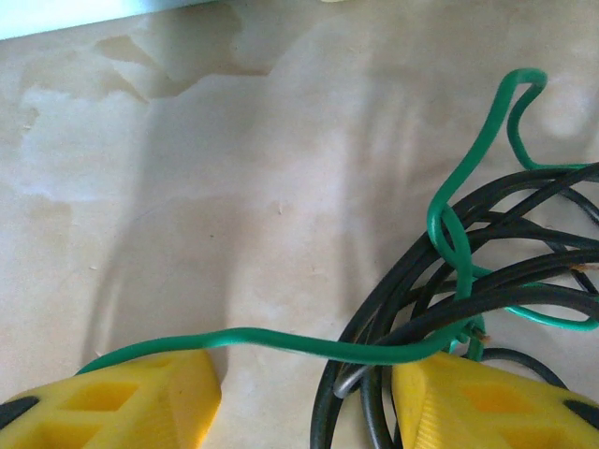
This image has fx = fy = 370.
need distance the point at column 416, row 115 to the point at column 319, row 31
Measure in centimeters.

Roughly 3.9 centimeters in a straight line.

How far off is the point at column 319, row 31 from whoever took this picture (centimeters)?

Approximately 11.1 centimeters.

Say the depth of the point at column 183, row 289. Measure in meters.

That's 0.093 meters.

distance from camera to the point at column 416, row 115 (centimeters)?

I'd say 11.3 centimeters.

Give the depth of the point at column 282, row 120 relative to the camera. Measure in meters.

It's about 0.105 meters away.

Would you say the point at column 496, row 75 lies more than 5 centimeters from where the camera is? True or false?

true

